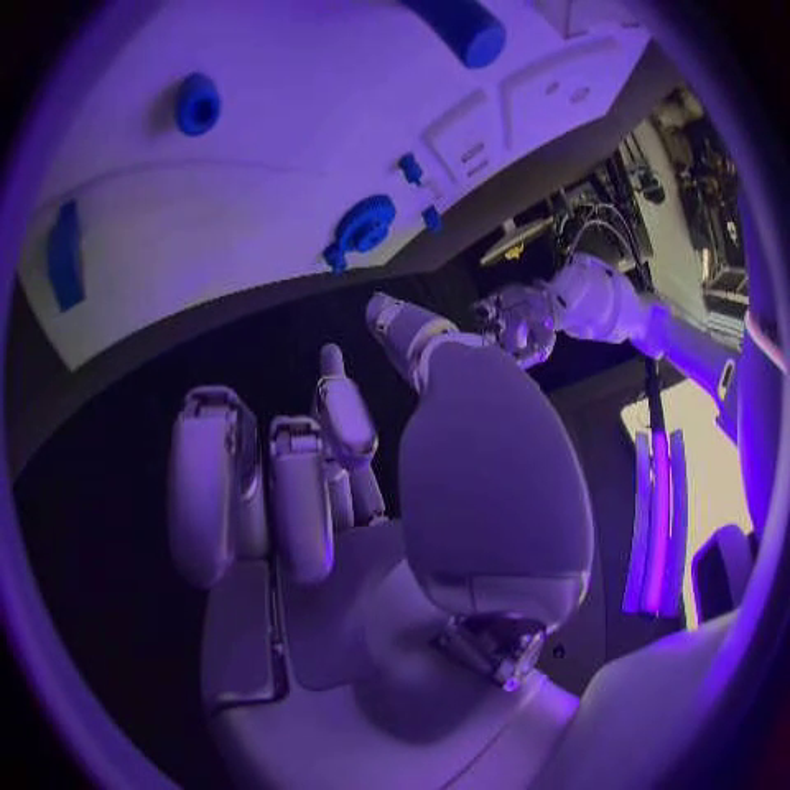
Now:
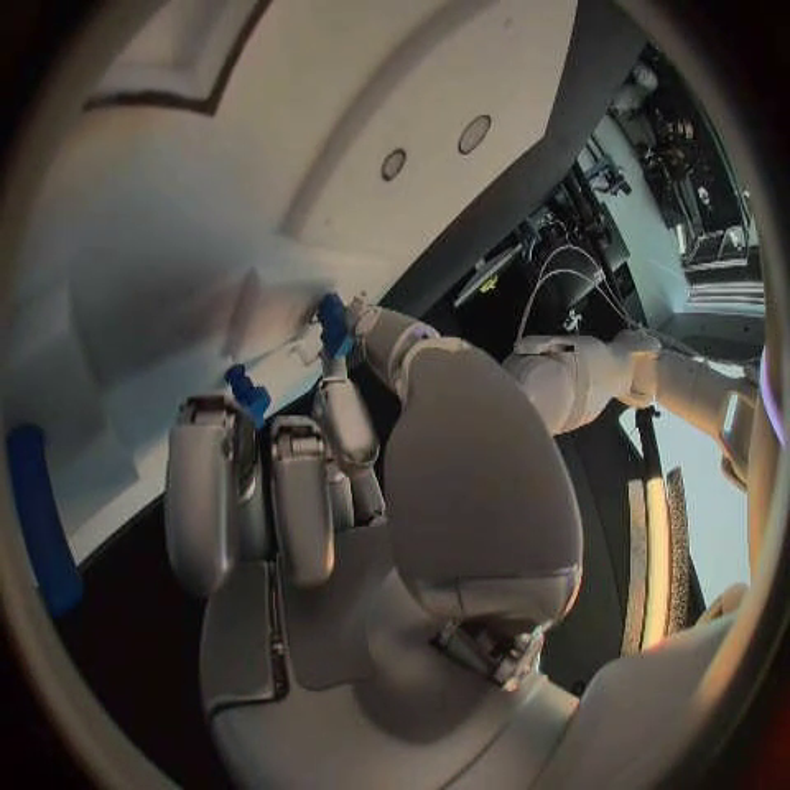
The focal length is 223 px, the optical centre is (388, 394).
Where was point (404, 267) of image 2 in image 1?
[501, 165]
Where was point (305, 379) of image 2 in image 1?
[398, 237]
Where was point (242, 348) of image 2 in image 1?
[437, 137]
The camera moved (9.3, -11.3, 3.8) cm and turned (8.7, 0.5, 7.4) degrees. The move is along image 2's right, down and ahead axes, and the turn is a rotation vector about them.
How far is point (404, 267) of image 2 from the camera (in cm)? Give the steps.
Match in image 1: (501, 165)
Lens distortion: too large to triangulate
Depth ≈ 18.9 cm
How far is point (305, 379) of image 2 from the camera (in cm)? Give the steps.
Match in image 1: (398, 237)
Lens distortion: too large to triangulate
Depth ≈ 26.1 cm
